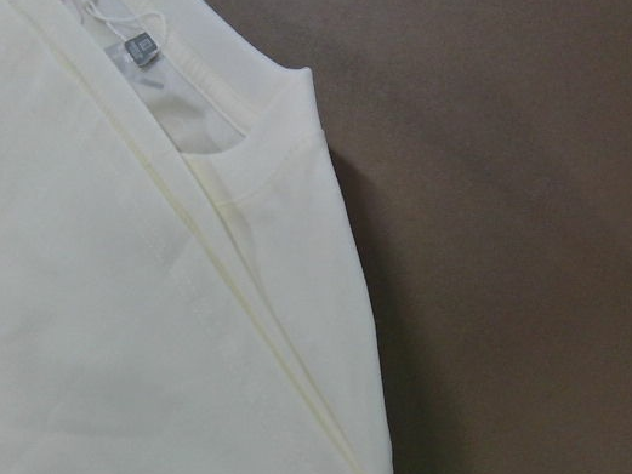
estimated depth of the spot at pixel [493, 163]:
208 millimetres
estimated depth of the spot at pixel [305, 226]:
203 millimetres
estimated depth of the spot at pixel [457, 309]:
208 millimetres
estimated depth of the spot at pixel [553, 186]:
202 millimetres
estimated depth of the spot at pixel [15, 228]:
254 millimetres
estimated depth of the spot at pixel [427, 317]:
210 millimetres
